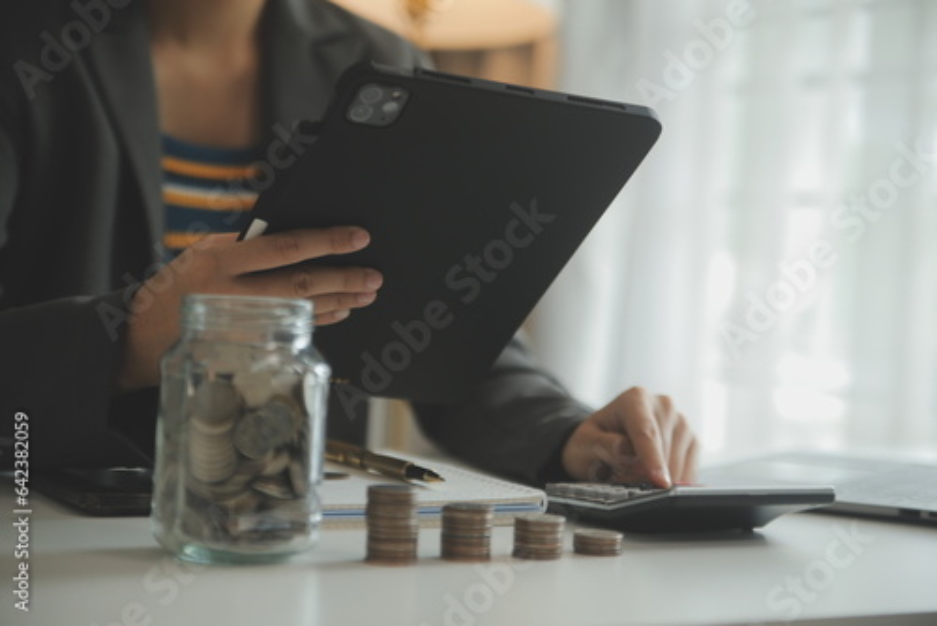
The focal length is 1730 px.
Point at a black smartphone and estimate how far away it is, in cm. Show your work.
Pixel: (98, 490)
Edge pixels: (30, 484), (150, 493)
Size in pixels = sqrt((150 - 30)^2 + (493 - 484)^2) = 120 px
True size: about 6.5 cm
Depth = focal length * true size / size in pixels = 1730 * 6.5 / 120 = 93.7 cm
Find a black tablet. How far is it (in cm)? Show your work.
Pixel: (452, 214)
Edge pixels: (317, 334), (587, 98)
Size in pixels = sqrt((587 - 317)^2 + (334 - 98)^2) = 359 px
True size: about 20.5 cm
Depth = focal length * true size / size in pixels = 1730 * 20.5 / 359 = 98.8 cm
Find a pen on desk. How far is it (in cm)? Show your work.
Pixel: (377, 462)
Edge pixels: (327, 448), (445, 478)
Size in pixels = sqrt((445 - 327)^2 + (478 - 448)^2) = 122 px
True size: about 7.3 cm
Depth = focal length * true size / size in pixels = 1730 * 7.3 / 122 = 103.5 cm
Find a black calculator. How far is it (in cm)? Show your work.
Pixel: (679, 505)
Edge pixels: (548, 508), (832, 501)
Size in pixels = sqrt((832 - 548)^2 + (508 - 501)^2) = 284 px
True size: about 15.3 cm
Depth = focal length * true size / size in pixels = 1730 * 15.3 / 284 = 93.2 cm
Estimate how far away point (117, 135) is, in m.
1.255
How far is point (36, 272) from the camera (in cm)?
127.2
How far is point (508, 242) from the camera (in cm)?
103.7
